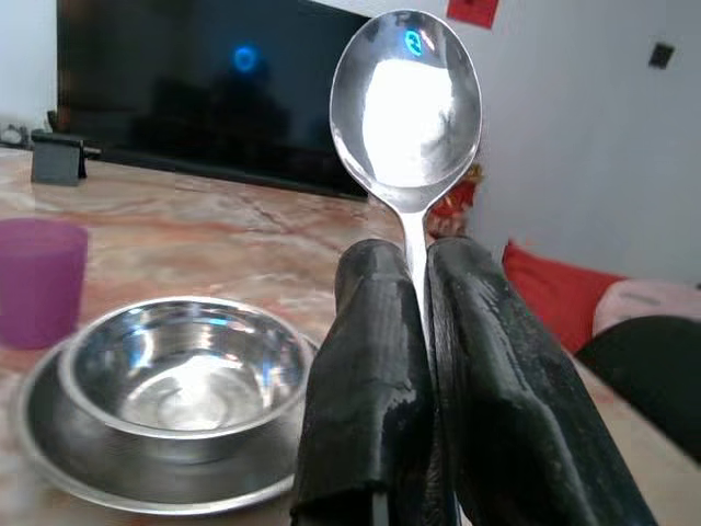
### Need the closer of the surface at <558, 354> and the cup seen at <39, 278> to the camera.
The surface at <558, 354>

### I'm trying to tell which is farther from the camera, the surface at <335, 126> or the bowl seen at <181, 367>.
The bowl seen at <181, 367>

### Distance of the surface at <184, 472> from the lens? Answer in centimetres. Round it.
21 cm

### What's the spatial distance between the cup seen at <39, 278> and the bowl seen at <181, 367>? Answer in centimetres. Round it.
11 cm

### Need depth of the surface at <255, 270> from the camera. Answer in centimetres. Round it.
52 cm

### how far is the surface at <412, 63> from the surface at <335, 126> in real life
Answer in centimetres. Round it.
3 cm

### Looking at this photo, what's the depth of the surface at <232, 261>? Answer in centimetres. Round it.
53 cm

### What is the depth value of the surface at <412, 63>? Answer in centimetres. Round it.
12 cm

